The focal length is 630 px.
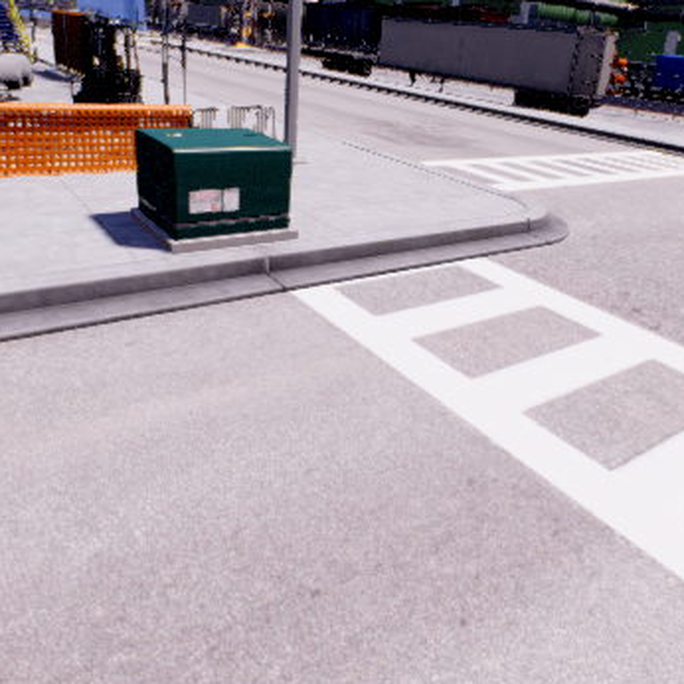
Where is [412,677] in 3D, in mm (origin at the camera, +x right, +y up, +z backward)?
(333, -1453, -2987)

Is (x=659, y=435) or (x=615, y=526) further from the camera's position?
(x=659, y=435)

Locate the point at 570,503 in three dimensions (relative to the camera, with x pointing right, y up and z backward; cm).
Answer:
(146, -99, -401)

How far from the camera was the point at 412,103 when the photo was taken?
26688 millimetres

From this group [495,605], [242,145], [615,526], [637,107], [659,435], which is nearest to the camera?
[495,605]

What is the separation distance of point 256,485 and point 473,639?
1.57 metres

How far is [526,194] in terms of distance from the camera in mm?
11861

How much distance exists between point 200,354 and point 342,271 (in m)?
2.30

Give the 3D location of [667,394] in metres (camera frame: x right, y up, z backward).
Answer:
(2.80, -0.43, -5.25)

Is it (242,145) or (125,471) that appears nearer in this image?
(125,471)

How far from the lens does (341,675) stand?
2.99 metres

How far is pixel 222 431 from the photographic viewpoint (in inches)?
179

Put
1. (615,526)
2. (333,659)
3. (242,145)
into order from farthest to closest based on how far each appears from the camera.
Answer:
(242,145) > (615,526) > (333,659)

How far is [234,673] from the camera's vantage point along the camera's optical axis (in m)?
3.00

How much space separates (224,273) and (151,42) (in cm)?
6047

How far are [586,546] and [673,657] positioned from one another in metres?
0.71

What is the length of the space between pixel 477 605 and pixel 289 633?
932mm

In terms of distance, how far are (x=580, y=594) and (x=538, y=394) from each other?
201 cm

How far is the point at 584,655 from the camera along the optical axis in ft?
10.1

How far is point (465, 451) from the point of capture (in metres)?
4.45

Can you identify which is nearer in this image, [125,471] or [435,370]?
[125,471]

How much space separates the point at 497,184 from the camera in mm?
12504

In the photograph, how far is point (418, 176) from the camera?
447 inches
